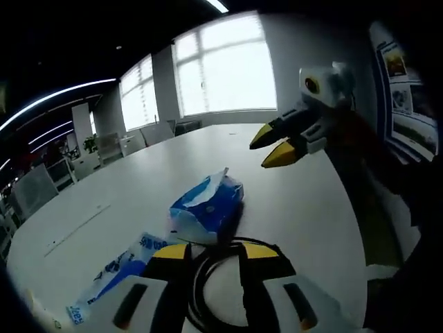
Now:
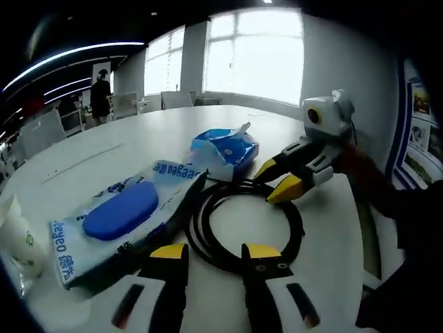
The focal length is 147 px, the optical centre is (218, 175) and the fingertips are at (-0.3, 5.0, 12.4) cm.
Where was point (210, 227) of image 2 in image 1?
[204, 298]
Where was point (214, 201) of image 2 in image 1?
[206, 268]
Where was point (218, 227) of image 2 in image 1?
[211, 296]
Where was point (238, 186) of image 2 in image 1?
[228, 248]
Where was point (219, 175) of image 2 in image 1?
[204, 240]
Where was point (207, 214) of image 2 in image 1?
[201, 284]
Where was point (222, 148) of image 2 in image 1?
[203, 207]
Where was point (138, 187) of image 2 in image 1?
[132, 266]
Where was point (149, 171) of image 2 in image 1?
[137, 245]
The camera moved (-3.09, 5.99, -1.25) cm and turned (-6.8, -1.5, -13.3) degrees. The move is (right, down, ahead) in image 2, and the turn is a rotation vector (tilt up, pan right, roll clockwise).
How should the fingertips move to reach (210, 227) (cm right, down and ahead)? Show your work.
Match in image 1: (204, 298)
Lens distortion: too large to triangulate
Estimated depth ≈ 15.1 cm
Right of the camera ≈ -0.9 cm
Down from the camera ≈ 5.5 cm
From the fingertips = (right, down, depth) − fingertips = (-0.9, 5.5, 15.1) − (-0.3, 5.0, 12.4) = (-0.6, 0.5, 2.7) cm
Between the fingers? no
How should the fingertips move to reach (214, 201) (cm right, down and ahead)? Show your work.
Match in image 1: (206, 268)
Lens distortion: too large to triangulate
Estimated depth ≈ 17.7 cm
Right of the camera = (x − centre x) × depth / focal length = (214 − 218) × 17.7 / 147 = -0.5 cm
Down from the camera = (y − centre y) × depth / focal length = (201 − 175) × 17.7 / 147 = 3.1 cm
From the fingertips = (right, down, depth) − fingertips = (-0.5, 3.1, 17.7) − (-0.3, 5.0, 12.4) = (-0.2, -1.9, 5.3) cm
Between the fingers? no
